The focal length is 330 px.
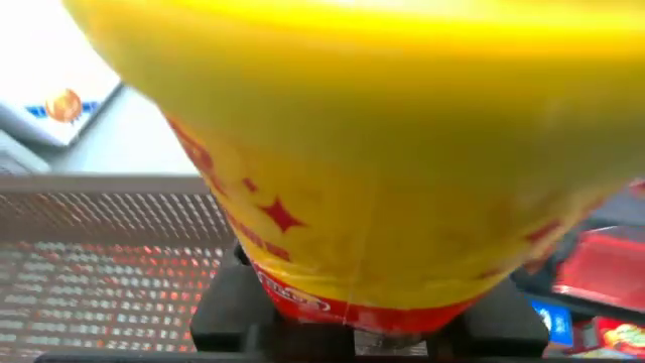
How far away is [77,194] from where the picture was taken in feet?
0.966

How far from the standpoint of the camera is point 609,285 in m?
0.182

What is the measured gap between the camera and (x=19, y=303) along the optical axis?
31.4 cm

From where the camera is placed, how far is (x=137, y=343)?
11.28 inches

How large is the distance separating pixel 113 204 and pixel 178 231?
6.2 cm

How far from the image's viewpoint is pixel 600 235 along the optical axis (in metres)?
0.174

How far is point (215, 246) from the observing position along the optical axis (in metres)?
0.323

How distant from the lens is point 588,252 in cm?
17.9

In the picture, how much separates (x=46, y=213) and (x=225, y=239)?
17.5cm

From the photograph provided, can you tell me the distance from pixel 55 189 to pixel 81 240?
0.069m

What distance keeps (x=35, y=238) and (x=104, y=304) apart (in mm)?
117

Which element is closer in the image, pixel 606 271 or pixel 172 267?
pixel 606 271

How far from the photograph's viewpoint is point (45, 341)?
29.3 centimetres

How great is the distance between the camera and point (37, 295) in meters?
0.316

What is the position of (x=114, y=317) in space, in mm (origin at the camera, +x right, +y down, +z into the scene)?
(-191, 121, 299)

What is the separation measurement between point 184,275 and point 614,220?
1.066 ft

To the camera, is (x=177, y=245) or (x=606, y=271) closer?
(x=606, y=271)

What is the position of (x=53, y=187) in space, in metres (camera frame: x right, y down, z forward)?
(-0.245, 0.001, 0.297)

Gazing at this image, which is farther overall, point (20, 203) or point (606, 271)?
point (20, 203)

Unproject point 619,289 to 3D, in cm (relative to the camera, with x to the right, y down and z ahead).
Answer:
(16.4, 5.8, 18.1)

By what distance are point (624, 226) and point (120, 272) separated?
0.392 metres
